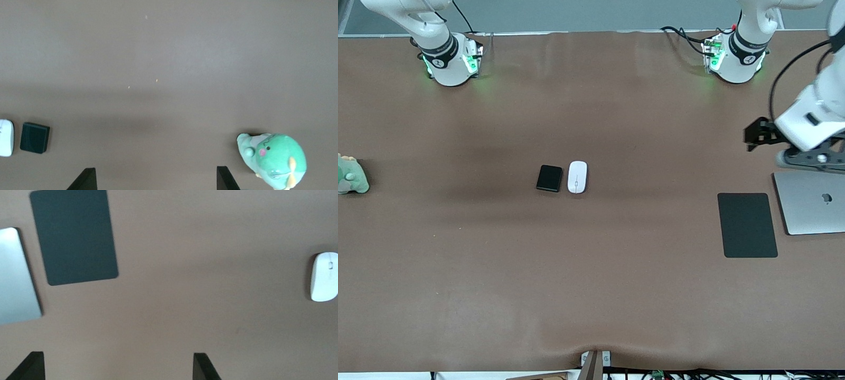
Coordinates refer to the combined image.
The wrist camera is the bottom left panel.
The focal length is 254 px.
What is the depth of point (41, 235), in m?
0.546
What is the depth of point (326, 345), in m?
0.605
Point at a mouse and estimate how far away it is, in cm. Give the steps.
Position in the image: (325, 277)
Endpoints: (325, 252), (325, 301)
Size in pixels = 301 − 252 = 49 px
Physical size ≈ 11.0 cm
Distance from the camera = focal length × physical size ÷ size in pixels = 254 × 11.0 ÷ 49 = 57.0 cm
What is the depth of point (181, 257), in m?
0.556
